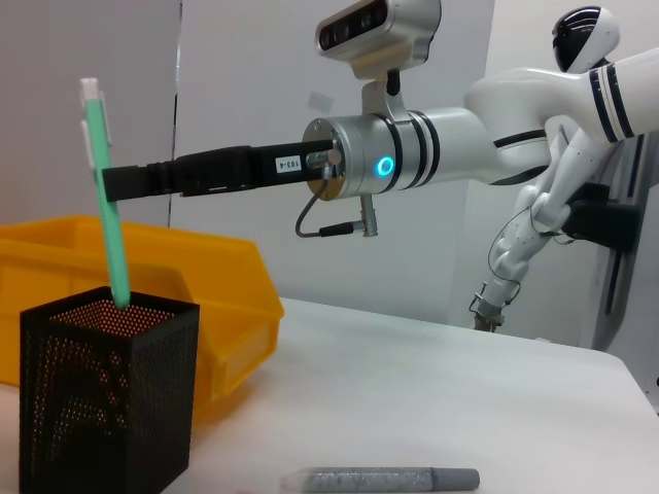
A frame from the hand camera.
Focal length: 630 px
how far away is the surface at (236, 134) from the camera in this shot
Approximately 0.834 m.
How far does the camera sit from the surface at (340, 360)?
Approximately 0.628 m.
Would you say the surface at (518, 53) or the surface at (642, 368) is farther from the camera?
The surface at (518, 53).
